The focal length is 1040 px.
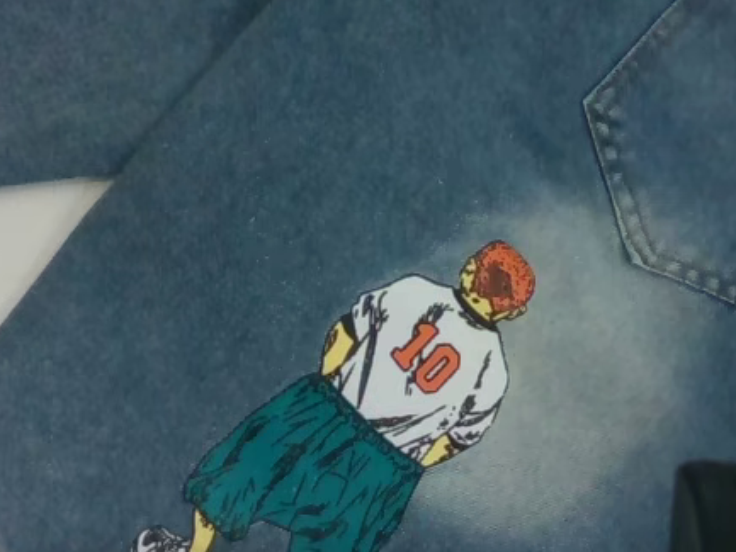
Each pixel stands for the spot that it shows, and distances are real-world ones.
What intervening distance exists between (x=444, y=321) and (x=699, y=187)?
119 mm

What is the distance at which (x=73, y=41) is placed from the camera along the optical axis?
360 millimetres

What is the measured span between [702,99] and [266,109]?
17.2 cm

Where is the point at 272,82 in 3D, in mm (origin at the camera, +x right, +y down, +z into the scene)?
(-33, -67, 367)

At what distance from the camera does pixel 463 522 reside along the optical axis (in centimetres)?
34.3

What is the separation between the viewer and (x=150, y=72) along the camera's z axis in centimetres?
36.3

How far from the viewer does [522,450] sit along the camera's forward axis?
35.3cm

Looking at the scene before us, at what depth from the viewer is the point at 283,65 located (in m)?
0.37

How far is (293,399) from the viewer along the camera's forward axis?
342 millimetres

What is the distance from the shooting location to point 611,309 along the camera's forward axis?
1.230 ft

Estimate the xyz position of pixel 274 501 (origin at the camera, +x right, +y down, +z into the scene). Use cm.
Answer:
(-3.0, 7.3, 33.5)

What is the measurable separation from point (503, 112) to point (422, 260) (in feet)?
0.22

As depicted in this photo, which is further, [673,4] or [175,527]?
[673,4]

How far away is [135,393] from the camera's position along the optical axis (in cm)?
33.6

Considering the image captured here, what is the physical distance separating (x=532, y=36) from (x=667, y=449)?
163 millimetres

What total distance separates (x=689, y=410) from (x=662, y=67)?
5.35 inches

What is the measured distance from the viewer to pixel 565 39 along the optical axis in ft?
1.31

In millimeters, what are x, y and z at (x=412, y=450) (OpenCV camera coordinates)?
(15, 58, 343)

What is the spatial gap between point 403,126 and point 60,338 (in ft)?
0.45
